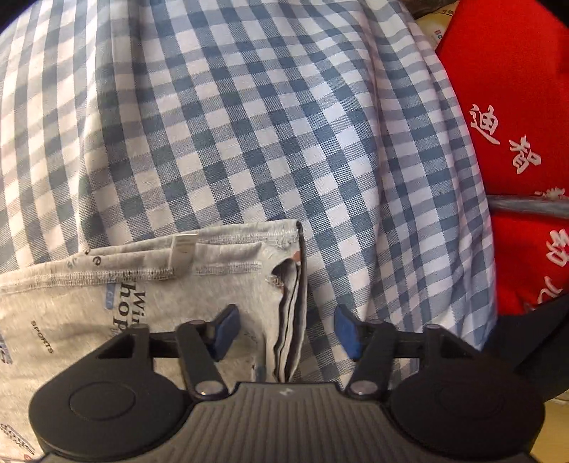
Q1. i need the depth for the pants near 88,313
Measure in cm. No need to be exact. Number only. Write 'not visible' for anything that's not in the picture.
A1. 12

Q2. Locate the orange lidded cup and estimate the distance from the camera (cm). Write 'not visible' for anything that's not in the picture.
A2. not visible

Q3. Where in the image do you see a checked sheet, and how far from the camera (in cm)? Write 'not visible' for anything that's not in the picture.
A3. 230,125, 17 centimetres

